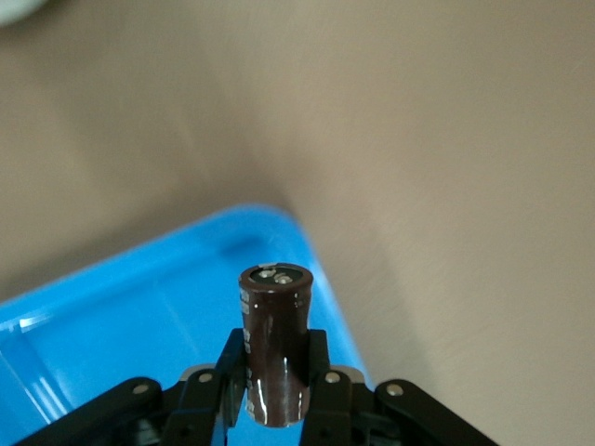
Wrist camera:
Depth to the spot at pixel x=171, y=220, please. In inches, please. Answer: 9.1
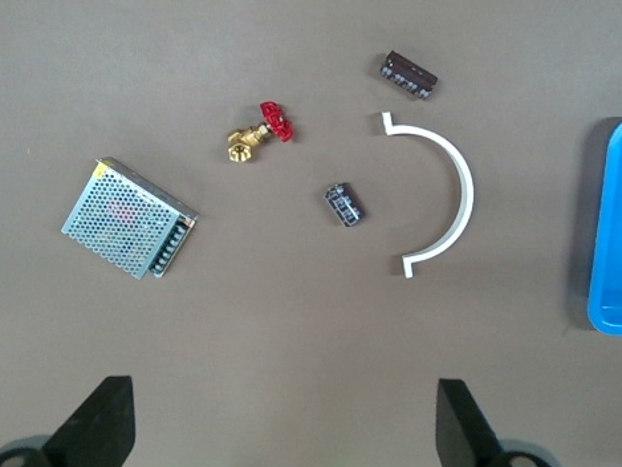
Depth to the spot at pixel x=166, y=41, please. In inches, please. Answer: 23.0
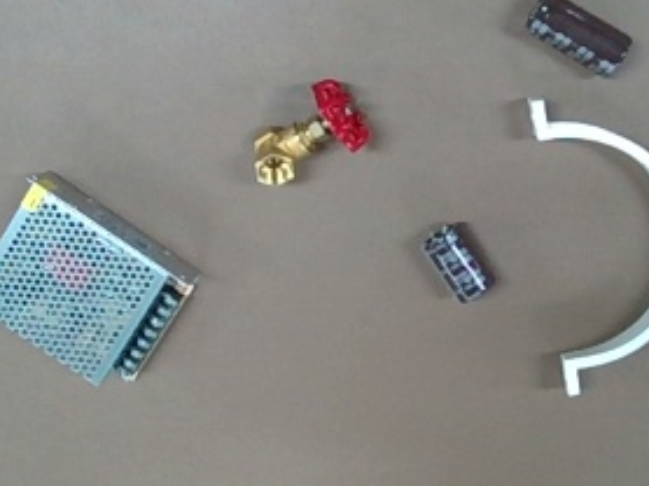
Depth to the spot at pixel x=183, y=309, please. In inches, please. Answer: 25.2
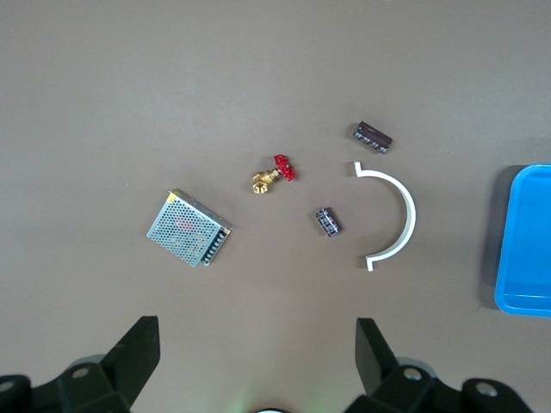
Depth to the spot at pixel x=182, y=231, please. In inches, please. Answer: 24.5
